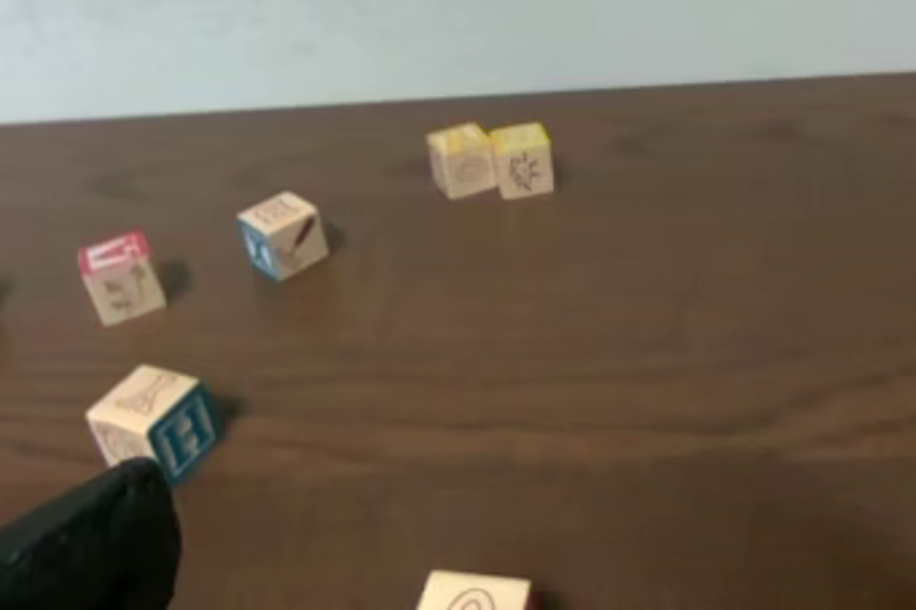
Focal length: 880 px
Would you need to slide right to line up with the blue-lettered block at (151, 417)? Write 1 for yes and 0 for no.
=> 0
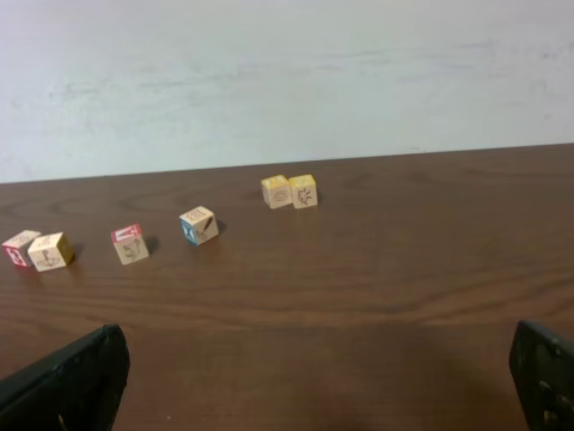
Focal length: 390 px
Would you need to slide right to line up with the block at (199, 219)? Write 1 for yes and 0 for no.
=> 0
